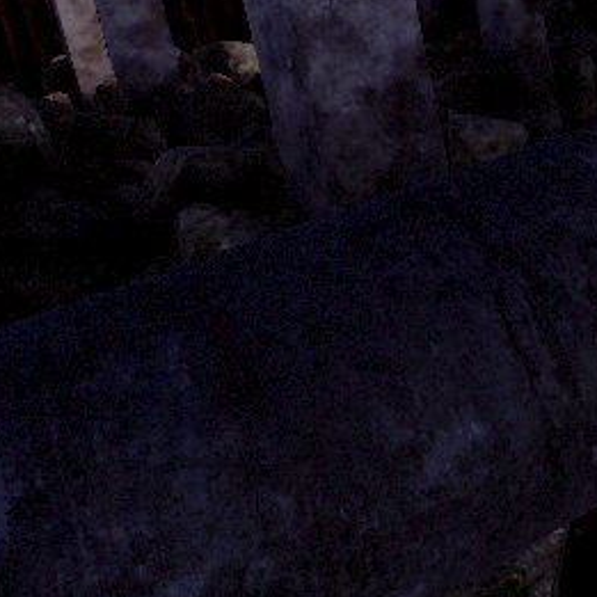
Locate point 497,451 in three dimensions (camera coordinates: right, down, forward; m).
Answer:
(0.30, 0.22, 1.17)

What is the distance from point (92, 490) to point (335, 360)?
14.3 inches

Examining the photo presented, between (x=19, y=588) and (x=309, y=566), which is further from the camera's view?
(x=309, y=566)

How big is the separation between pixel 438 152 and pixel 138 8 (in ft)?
16.9

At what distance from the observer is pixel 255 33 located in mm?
3435

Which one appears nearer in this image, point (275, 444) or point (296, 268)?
point (275, 444)

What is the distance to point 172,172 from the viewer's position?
449cm

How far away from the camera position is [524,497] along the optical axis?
1.22 meters

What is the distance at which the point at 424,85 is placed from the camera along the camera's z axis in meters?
3.26

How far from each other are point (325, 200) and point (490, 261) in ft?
7.12

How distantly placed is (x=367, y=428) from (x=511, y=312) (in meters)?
0.30

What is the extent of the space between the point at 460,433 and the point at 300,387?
0.25 m

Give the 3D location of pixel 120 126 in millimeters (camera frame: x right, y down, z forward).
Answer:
(-1785, -1733, 7174)

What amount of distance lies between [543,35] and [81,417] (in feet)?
31.8

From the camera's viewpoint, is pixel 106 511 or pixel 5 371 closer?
pixel 106 511

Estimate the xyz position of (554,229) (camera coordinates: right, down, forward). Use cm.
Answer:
(45, -12, 127)

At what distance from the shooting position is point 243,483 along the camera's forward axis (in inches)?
41.4

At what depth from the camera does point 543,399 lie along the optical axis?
1.19 meters

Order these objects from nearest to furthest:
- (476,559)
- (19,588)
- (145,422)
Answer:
(19,588) → (145,422) → (476,559)

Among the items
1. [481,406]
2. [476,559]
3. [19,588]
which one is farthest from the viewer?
[476,559]

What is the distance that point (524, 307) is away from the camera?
1197 millimetres

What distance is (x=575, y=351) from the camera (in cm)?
121

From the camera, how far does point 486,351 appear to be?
1.17 m
